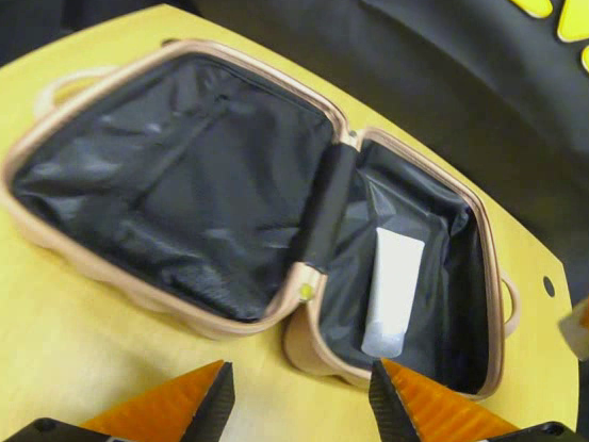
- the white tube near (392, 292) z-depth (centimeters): 31.0
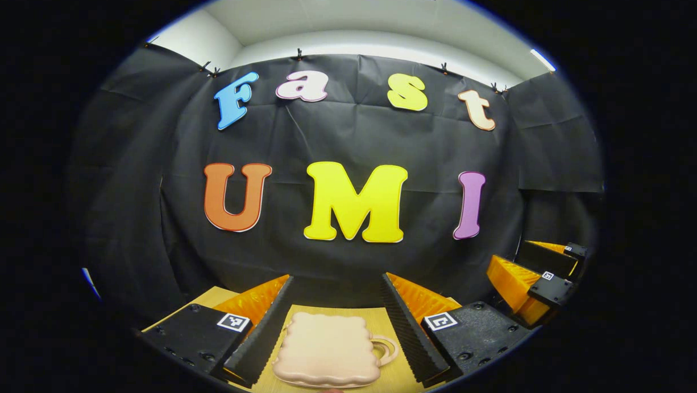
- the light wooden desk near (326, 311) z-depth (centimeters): 53.9
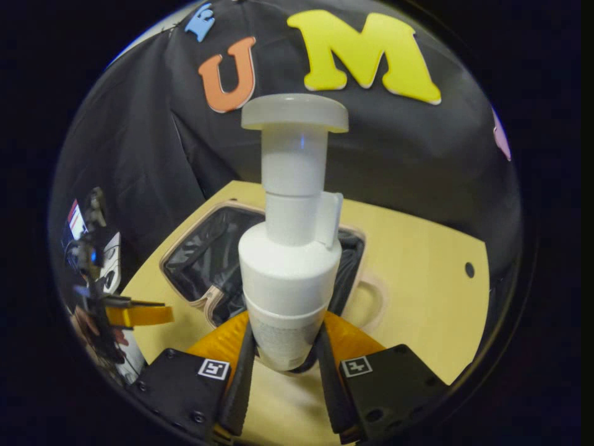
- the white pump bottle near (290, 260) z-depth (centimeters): 7.4
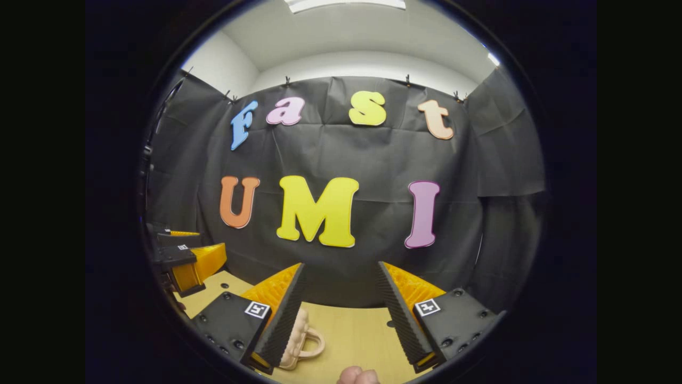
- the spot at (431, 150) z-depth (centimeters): 69.9
